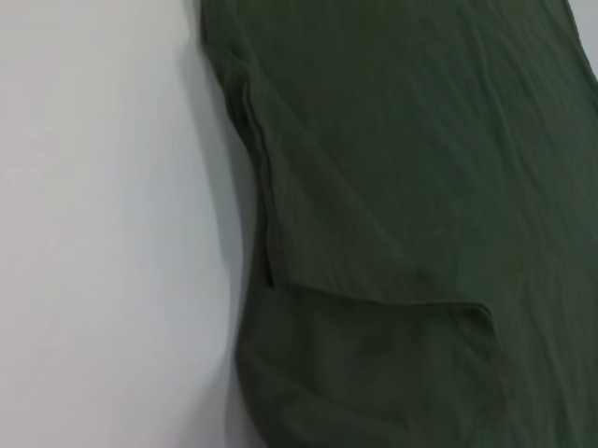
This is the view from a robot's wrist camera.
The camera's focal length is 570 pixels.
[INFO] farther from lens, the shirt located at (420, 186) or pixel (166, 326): The shirt located at (420, 186)
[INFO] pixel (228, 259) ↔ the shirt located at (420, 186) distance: 5.6 inches
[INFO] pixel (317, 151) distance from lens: 9.9 inches
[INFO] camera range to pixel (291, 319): 8.4 inches
